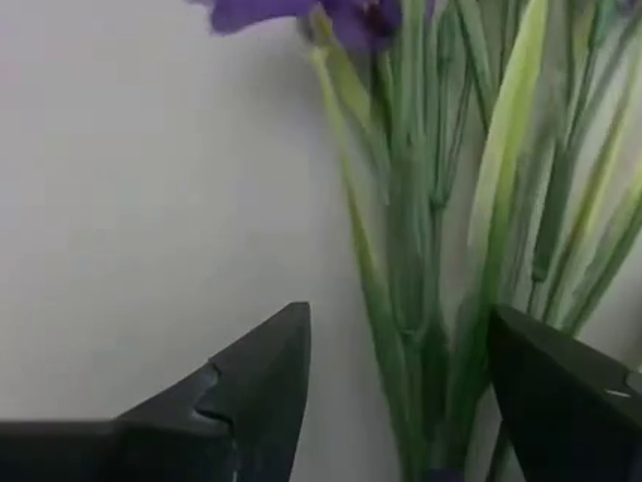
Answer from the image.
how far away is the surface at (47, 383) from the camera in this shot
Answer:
Estimated at 12.6 centimeters.
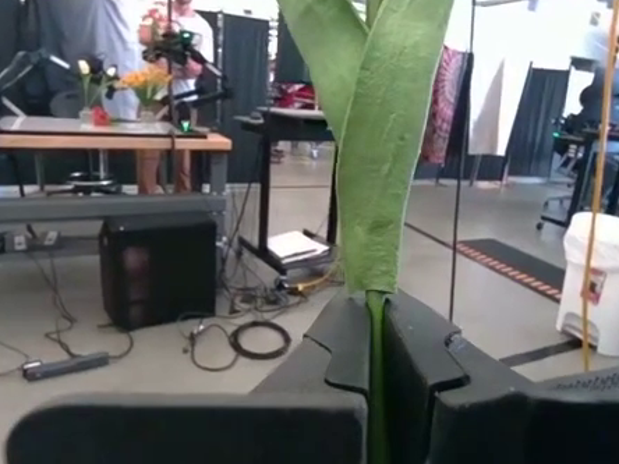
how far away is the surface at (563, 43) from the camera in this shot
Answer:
Estimated at 515.3 centimeters.
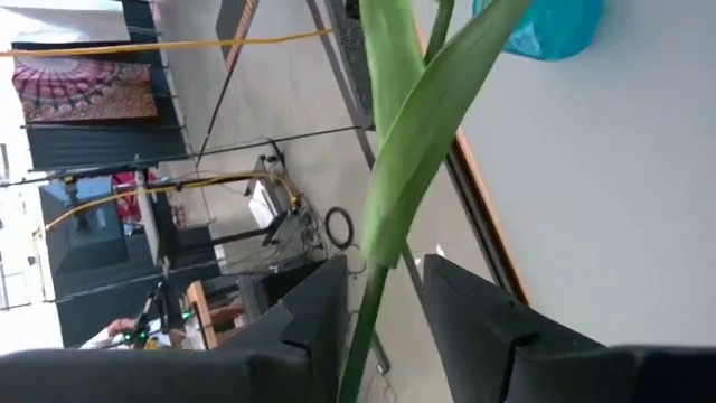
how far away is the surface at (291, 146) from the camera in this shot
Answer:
Estimated at 266.8 centimeters.
